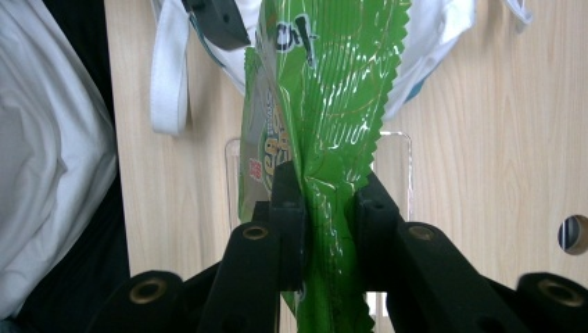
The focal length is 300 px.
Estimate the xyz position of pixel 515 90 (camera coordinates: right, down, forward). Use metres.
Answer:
(0.256, -0.087, 0.346)

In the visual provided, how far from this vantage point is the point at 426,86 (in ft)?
1.099

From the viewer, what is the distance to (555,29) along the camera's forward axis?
13.69 inches

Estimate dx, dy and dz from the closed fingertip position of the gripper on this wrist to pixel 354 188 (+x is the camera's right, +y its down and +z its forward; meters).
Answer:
(0.008, -0.001, -0.030)

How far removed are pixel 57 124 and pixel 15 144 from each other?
40mm

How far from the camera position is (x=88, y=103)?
1.094 feet

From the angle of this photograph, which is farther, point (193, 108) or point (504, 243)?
point (504, 243)

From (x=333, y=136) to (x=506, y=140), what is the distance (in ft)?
1.179

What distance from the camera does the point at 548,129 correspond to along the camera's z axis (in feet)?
1.156

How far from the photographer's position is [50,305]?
0.369m

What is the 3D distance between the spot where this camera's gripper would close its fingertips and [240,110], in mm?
222

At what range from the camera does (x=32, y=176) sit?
30.6 centimetres

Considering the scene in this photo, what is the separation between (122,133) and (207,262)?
0.519 ft

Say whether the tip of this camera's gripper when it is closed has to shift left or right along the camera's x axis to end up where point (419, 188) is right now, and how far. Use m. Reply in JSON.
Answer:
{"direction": "right", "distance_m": 0.133}

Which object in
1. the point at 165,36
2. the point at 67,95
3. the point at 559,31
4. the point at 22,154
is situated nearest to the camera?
the point at 165,36

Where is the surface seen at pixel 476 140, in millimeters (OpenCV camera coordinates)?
(209, -29, 343)

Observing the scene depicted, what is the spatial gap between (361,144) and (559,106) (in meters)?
0.408

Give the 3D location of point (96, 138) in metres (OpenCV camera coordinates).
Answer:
(-0.220, -0.031, 0.334)

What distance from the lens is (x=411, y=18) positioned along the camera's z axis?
256 millimetres

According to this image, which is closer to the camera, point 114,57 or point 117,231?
point 114,57

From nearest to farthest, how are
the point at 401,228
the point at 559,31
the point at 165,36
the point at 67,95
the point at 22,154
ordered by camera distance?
1. the point at 401,228
2. the point at 165,36
3. the point at 22,154
4. the point at 67,95
5. the point at 559,31

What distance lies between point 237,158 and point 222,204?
51mm

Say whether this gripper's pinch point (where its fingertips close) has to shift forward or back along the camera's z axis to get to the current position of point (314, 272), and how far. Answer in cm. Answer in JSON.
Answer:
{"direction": "back", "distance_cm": 3.0}

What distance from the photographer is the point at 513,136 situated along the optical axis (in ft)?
1.142

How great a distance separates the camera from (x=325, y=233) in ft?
0.260

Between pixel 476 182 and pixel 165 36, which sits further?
pixel 476 182

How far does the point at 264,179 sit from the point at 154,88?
0.534 ft
